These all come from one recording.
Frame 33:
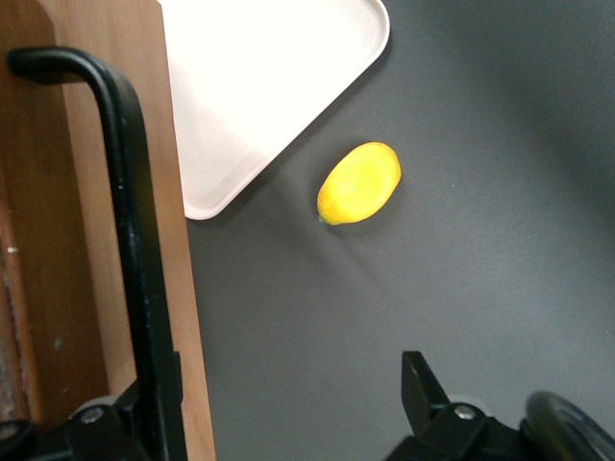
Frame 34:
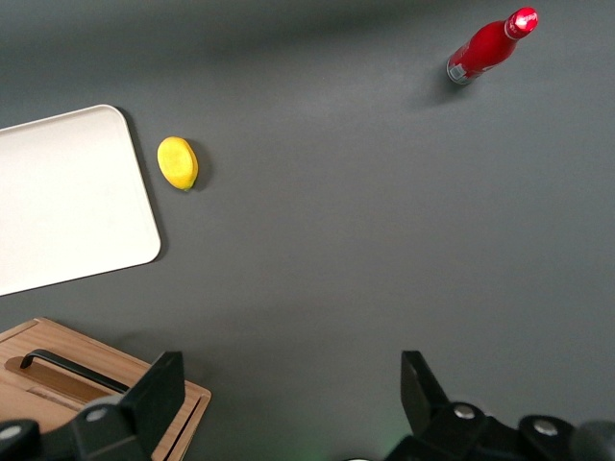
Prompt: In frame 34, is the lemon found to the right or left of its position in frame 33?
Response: left

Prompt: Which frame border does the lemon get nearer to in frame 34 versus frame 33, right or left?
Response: left

